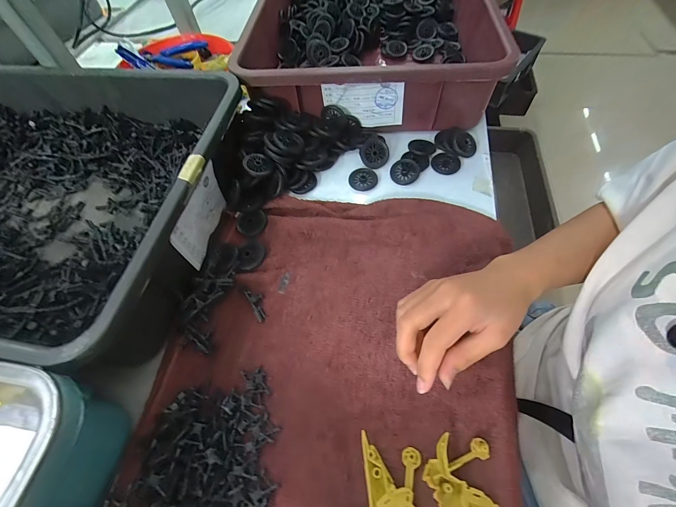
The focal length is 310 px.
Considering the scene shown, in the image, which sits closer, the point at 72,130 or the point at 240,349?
the point at 240,349

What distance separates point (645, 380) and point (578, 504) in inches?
7.22

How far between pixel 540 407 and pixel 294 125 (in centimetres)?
43.9

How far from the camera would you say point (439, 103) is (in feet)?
1.299

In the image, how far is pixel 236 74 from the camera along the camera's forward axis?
381 millimetres

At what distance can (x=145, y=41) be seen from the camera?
66.4 centimetres

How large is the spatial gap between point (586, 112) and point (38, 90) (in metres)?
2.267

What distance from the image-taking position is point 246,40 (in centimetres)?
51.0

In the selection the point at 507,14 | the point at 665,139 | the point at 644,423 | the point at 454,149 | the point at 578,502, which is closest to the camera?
the point at 644,423

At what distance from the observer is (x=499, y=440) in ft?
0.831

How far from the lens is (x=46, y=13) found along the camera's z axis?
65.7 cm

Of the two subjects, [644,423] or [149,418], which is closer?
[644,423]

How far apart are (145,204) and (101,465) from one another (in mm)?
293

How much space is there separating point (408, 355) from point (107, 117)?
518 millimetres

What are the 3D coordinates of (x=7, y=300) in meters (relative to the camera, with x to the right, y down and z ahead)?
(-0.341, 0.049, 0.316)

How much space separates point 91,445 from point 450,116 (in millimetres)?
506

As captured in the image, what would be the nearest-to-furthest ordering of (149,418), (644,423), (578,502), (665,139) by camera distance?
(644,423)
(149,418)
(578,502)
(665,139)

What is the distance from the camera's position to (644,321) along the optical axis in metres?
0.217

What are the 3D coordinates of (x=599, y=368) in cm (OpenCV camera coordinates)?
(20.8, 9.1, 24.2)

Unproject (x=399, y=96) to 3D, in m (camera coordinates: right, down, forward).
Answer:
(0.080, -0.202, 0.394)

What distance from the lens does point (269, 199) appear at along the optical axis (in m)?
0.387

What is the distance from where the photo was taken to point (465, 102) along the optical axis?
0.394m
